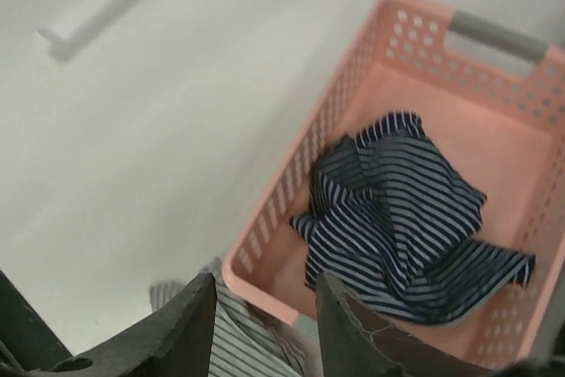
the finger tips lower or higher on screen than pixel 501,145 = lower
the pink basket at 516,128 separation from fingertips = 38.2 cm
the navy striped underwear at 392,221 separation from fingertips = 20.2 cm
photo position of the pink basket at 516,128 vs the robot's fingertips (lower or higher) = higher
